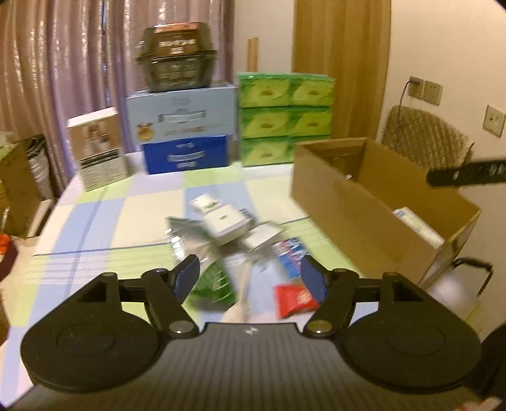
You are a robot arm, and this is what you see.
<question>Estimate the camera's range to the green box at <271, 150>. Answer in cm. Roughly is fine. Just the number.</question>
<answer>63</answer>
<question>What's the straight distance from the blue box at <195, 153> over to the tall cardboard box at <350, 184> in cm? Roughly is fine. Just the number.</question>
<answer>41</answer>
<question>Figure out the length of the green box at <271, 150>. Answer in cm. Roughly is fine. Just the number.</question>
<answer>14</answer>
<question>The tall cardboard box at <350, 184> is how far from the camera in cm? Roughly is fine. Just the number.</question>
<answer>33</answer>
